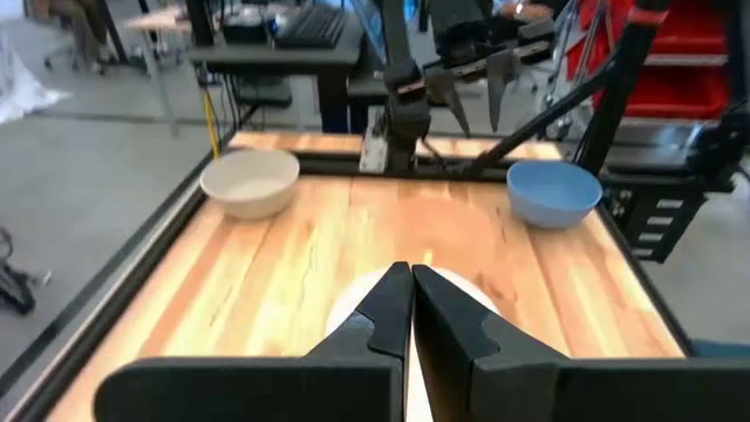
The estimated width of the blue bowl at (553, 188) is 150 millimetres.
Along the camera's viewing axis, the white bowl at (249, 179) is 725 millimetres out.
The segment joining the blue bowl at (553, 188) and the white bowl at (249, 179) has a length of 567 millimetres.
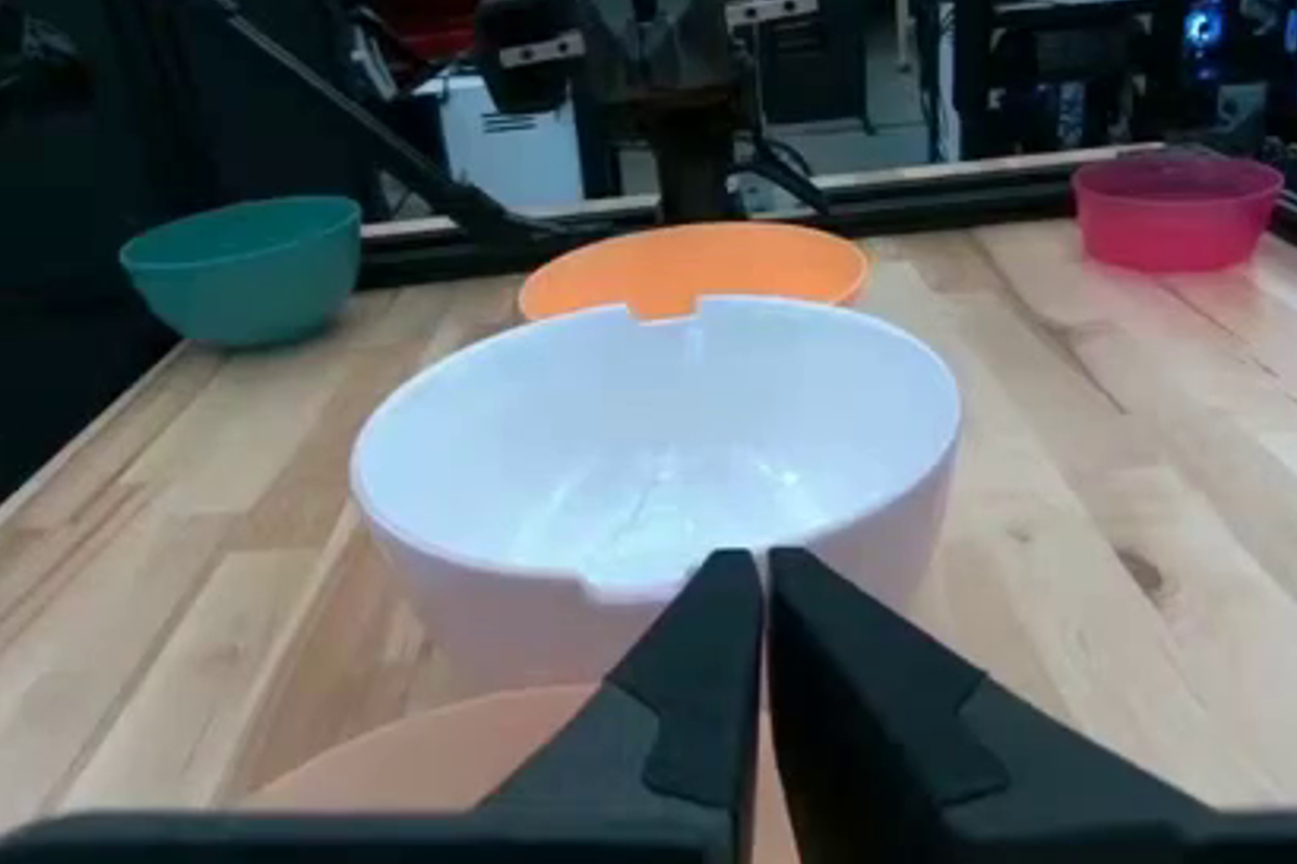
The estimated width of the teal green bowl is 128 millimetres.
Along the camera's viewing axis, the teal green bowl is 607 millimetres out.
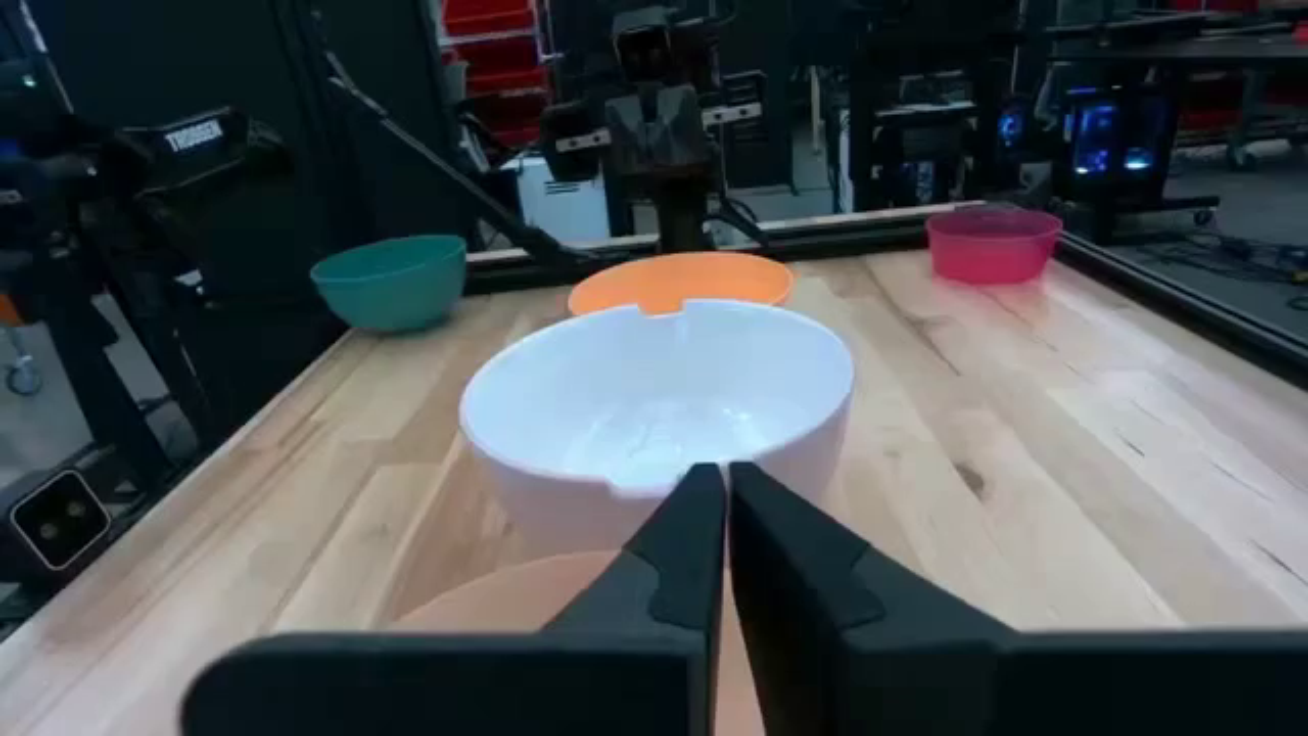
Along the camera's viewing axis, the teal green bowl is 607 millimetres out.
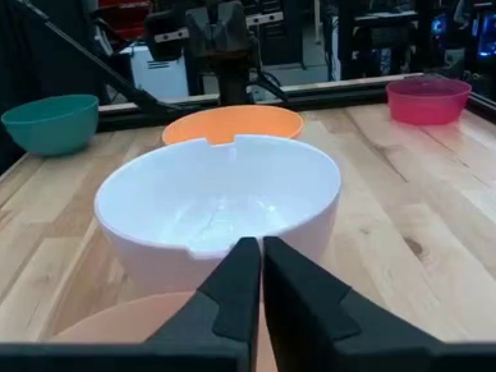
Along the camera's viewing axis, the teal green bowl is 607 millimetres out.
